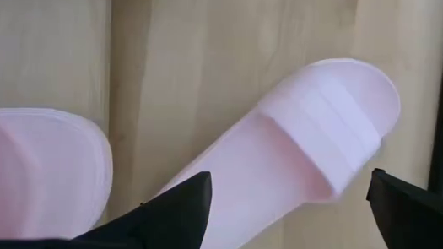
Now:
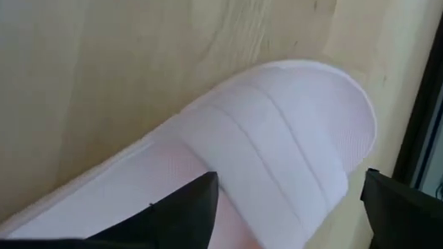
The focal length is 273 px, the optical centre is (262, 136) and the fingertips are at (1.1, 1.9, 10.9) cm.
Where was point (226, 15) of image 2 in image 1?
[280, 40]
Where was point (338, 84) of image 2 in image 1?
[365, 72]
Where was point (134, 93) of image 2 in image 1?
[231, 95]
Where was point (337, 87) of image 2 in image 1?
[364, 74]
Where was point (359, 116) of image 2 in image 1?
[387, 94]
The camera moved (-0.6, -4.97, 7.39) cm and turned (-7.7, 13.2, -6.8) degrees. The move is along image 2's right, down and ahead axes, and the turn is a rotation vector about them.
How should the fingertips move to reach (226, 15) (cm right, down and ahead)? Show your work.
Match in image 1: (280, 40)
Lens distortion: small
Corrected for the turn = (280, 40) rotated by (7.7, -13.2, 6.8) degrees = (230, -5)
Shift in y = -5 − 15 = -20 px
Pixels from centre = -5 − 136 = -141 px
Depth = (focal length × move down − pixels from centre × move ahead) ÷ shift = (273 × (-4.97) − (-141) × 7.39) ÷ (-20) = (-1356.81 − (-1041.99)) ÷ (-20) = -314.82 ÷ (-20) = 15.7 cm
Right of the camera = (x − centre x) × depth ÷ focal length = (226 − 262) × 15.7 ÷ 273 = -2.1 cm
Down from the camera = (y − centre y) × depth ÷ focal length = (15 − 136) × 15.7 ÷ 273 = -7.0 cm
Offset = (right, down, depth) − fingertips = (-2.1, -7.0, 15.7) − (1.1, 1.9, 10.9) = (-3.2, -8.9, 4.8) cm
Between the fingers? no
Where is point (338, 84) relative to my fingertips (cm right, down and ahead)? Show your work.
Match in image 1: (365, 72)
Lens distortion: small
Corrected for the turn = (365, 72) rotated by (7.7, -13.2, 6.8) degrees = (309, 46)
Shift in y = 46 − 84 = -38 px
Pixels from centre = 46 − 136 = -90 px
Depth = (focal length × move down − pixels from centre × move ahead) ÷ shift = (273 × (-4.97) − (-90) × 7.39) ÷ (-38) = (-1356.81 − (-665.1)) ÷ (-38) = -691.71 ÷ (-38) = 18.2 cm
Right of the camera = (x − centre x) × depth ÷ focal length = (338 − 262) × 18.2 ÷ 273 = 5.1 cm
Down from the camera = (y − centre y) × depth ÷ focal length = (84 − 136) × 18.2 ÷ 273 = -3.5 cm
Offset = (right, down, depth) − fingertips = (5.1, -3.5, 18.2) − (1.1, 1.9, 10.9) = (4.0, -5.4, 7.3) cm
Between the fingers? no
